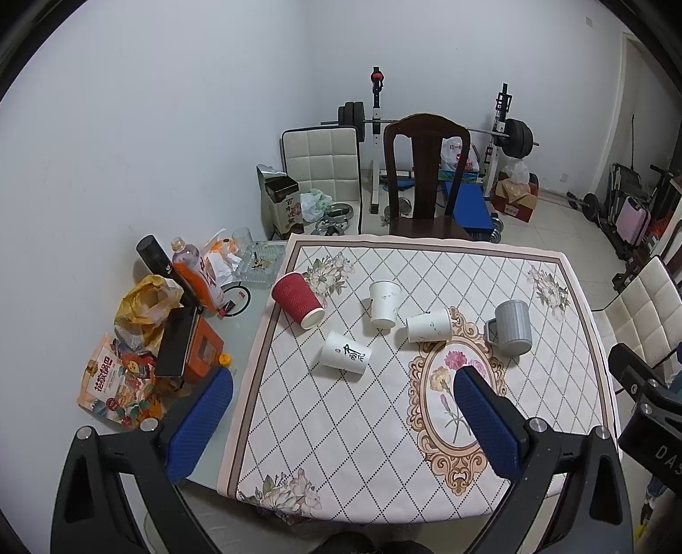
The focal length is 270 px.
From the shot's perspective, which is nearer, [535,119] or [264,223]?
[264,223]

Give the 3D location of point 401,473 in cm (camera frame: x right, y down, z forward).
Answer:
(10.7, 34.3, 37.3)

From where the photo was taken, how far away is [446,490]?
337 millimetres

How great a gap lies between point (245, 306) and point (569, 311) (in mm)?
882

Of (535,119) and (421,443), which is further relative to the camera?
(535,119)

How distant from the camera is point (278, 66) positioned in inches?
42.06

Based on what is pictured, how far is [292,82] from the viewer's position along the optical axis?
1283 mm

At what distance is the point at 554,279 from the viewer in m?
0.617

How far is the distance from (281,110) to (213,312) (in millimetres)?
1149

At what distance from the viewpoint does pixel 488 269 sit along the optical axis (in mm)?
661

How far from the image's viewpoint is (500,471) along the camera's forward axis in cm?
6.3

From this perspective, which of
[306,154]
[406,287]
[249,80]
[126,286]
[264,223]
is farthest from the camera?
[306,154]

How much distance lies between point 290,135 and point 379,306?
1.123 m

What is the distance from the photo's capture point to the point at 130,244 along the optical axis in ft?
1.529

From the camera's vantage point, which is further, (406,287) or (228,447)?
(406,287)

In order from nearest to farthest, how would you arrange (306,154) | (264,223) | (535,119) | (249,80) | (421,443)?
(421,443), (249,80), (264,223), (306,154), (535,119)

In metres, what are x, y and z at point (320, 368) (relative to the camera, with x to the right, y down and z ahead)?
(-0.042, 0.187, 0.526)

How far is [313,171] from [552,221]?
220.2 centimetres

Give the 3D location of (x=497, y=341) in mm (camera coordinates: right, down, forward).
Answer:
(350, 141, 518)

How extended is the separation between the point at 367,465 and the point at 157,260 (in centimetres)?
58.5

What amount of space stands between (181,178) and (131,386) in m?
0.541

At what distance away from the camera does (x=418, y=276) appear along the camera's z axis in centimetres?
66.4

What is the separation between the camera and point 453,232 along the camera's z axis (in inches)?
50.67
